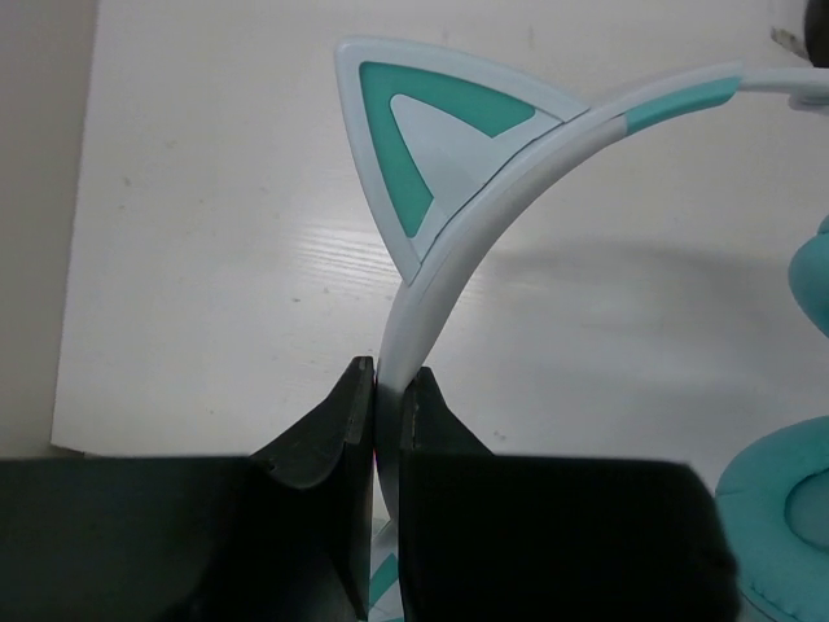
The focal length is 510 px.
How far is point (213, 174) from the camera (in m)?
0.413
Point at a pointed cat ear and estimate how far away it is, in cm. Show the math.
Location: (438, 117)
Opposite edges: (347, 40), (486, 183)
Span in the image = √((486 - 347)² + (183 - 40)²) = 199 px
True span ≈ 4.1 cm
Depth = focal length · true span / span in the image = 510 · 4.1 / 199 = 10.5 cm
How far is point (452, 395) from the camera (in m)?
0.386
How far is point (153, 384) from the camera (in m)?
0.427
